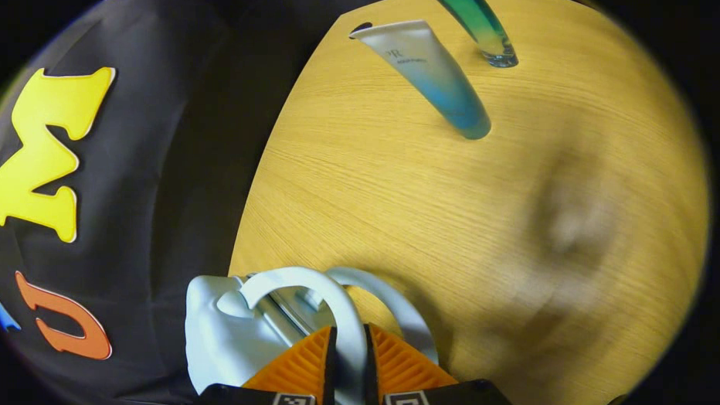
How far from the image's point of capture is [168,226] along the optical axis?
347 mm

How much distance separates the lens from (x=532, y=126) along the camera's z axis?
0.161m

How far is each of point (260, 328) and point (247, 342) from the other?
0.059 ft

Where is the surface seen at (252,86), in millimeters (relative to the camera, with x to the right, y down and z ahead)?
(-196, -250, 378)

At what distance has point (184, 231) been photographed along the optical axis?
37.3 cm

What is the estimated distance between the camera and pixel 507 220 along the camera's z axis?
0.540 feet

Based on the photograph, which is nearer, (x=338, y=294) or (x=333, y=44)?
(x=338, y=294)

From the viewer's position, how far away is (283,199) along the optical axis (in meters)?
0.366

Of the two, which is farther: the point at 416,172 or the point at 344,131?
the point at 344,131

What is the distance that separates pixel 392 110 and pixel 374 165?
0.253 feet

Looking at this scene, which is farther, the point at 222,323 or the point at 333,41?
the point at 333,41

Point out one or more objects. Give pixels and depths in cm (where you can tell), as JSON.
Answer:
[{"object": "table", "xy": [400, 199], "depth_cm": 23.2}, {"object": "white-to-blue tube", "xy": [429, 75]}, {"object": "suitcase", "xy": [222, 337], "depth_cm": 10.9}, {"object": "clear green-blue bottle", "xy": [466, 11]}]

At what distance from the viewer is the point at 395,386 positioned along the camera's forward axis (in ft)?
0.206

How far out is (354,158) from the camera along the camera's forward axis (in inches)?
11.20

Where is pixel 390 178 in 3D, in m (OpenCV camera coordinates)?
(0.031, -0.027, 0.245)

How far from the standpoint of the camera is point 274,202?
1.249 feet

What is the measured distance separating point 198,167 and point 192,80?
18.3cm

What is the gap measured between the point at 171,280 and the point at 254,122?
0.400m
